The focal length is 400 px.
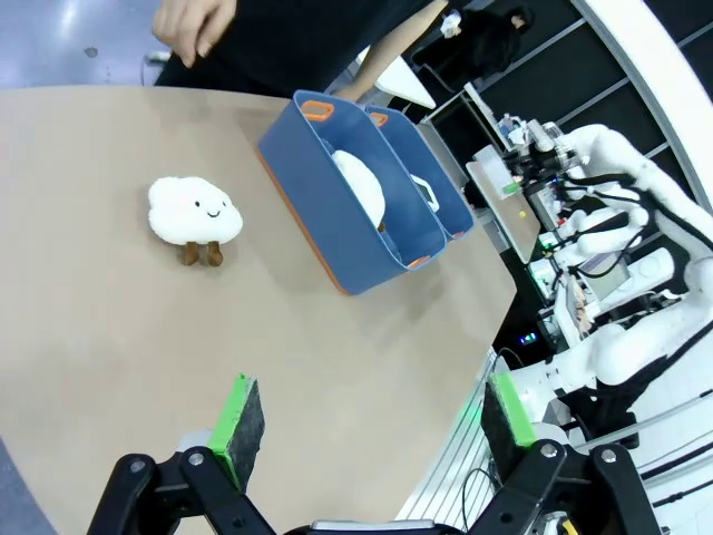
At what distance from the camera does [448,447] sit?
79.5cm

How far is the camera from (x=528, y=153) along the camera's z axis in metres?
0.916

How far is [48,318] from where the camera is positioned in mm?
243

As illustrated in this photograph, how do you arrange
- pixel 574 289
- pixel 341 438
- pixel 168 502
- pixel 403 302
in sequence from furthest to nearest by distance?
pixel 574 289 > pixel 403 302 > pixel 341 438 > pixel 168 502

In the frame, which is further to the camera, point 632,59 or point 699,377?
point 632,59

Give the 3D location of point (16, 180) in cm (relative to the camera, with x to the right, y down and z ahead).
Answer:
(-29.6, -8.1, 25.5)

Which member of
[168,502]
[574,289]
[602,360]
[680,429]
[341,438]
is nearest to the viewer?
[168,502]

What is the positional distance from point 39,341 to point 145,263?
0.412 ft

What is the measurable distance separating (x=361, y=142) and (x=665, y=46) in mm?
4322

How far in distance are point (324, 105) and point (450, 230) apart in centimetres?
37.6

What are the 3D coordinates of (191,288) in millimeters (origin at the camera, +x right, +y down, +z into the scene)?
(-155, 14, 359)

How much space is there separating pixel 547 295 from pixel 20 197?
84.23 inches

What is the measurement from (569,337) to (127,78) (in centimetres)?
257.5

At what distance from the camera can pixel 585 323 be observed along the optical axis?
238.5cm

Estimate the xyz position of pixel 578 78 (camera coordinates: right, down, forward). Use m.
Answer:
(2.436, -2.131, 3.593)

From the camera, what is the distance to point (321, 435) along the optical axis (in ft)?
1.280

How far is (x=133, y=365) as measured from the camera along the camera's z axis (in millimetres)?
282

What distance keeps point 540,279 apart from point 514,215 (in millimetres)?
454

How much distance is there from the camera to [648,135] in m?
3.317

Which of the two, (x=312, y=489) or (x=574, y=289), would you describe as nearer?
(x=312, y=489)

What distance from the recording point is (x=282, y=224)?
0.498 m

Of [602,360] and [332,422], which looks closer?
[332,422]

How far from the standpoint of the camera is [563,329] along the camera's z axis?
2.049 m
